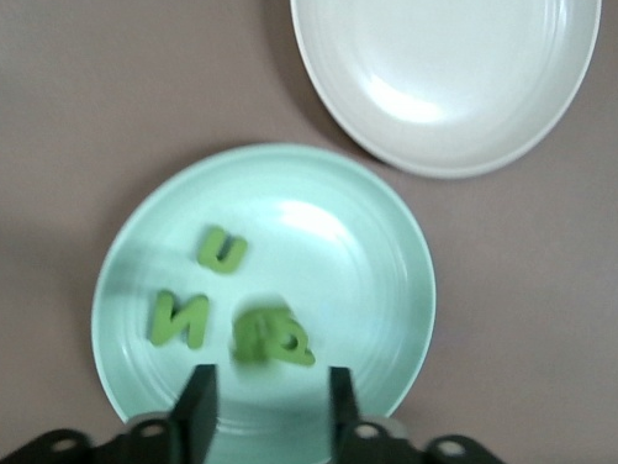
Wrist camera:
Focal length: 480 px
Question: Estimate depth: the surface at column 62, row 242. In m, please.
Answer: About 0.255 metres.

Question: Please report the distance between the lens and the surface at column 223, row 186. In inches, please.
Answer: About 10.3 inches.

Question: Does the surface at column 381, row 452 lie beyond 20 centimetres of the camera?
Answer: No

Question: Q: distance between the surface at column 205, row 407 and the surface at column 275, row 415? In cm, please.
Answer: About 17.0 centimetres, straight-line.

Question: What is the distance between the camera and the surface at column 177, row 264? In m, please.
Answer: About 0.268 metres from the camera.

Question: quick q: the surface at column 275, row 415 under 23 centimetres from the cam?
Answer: No

